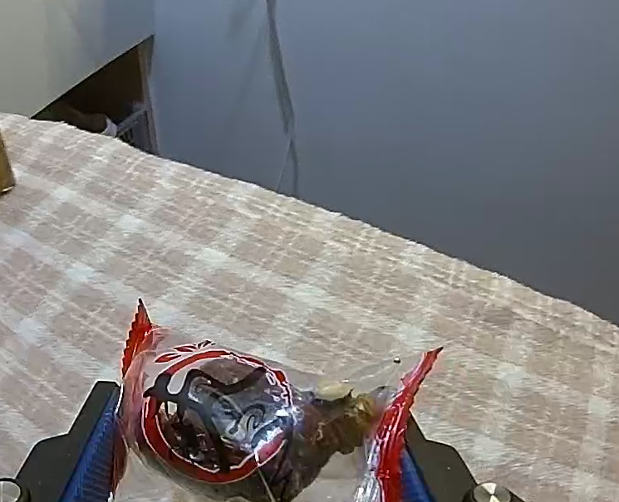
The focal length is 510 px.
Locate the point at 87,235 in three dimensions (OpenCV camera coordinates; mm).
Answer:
(-111, -8, 240)

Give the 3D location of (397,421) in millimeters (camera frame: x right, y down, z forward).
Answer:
(18, 34, 98)

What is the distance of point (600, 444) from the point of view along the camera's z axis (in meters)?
0.184

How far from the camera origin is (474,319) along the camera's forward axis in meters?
0.225

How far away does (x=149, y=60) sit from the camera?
73.5 centimetres

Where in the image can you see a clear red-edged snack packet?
[246,430]

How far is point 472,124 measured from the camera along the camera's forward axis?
59.9 centimetres

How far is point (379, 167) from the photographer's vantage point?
69.9cm

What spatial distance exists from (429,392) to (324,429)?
11.2 centimetres

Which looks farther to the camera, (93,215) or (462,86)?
(462,86)

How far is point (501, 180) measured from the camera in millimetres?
631

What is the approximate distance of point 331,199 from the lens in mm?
774

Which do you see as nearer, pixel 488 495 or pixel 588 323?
pixel 488 495

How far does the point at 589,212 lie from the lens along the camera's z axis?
60.0cm

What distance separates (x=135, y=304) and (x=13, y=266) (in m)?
0.071

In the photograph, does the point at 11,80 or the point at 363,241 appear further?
the point at 11,80

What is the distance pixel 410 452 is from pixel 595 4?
54.8cm

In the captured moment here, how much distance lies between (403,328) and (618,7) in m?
0.469
